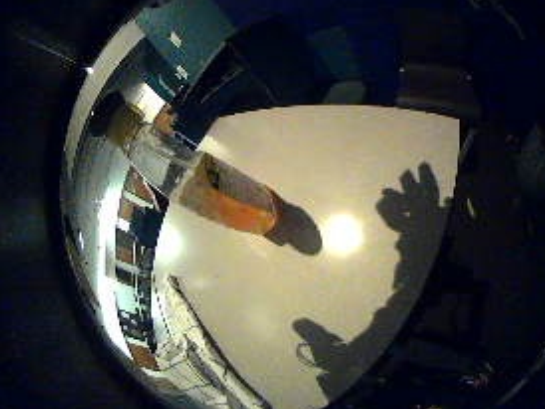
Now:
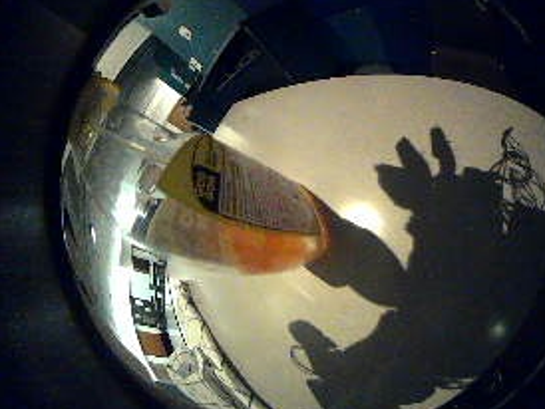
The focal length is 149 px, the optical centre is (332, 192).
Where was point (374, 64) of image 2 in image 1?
[349, 80]
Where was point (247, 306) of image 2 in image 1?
[228, 275]
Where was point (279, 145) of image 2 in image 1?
[255, 158]
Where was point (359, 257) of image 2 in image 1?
[296, 223]
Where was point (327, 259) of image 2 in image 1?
[279, 227]
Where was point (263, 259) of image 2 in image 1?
[239, 213]
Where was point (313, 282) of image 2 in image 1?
[271, 243]
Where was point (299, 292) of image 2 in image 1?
[262, 252]
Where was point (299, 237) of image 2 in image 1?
[260, 207]
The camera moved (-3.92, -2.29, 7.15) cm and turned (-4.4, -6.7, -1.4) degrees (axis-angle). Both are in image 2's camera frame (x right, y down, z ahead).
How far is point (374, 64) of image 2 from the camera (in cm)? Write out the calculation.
Same point in image 1: (349, 80)
Lens distortion: too large to triangulate
Depth ≈ 89.0 cm
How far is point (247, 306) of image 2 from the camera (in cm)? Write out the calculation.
Same point in image 1: (228, 275)
Lens distortion: too large to triangulate
Depth ≈ 12.2 cm
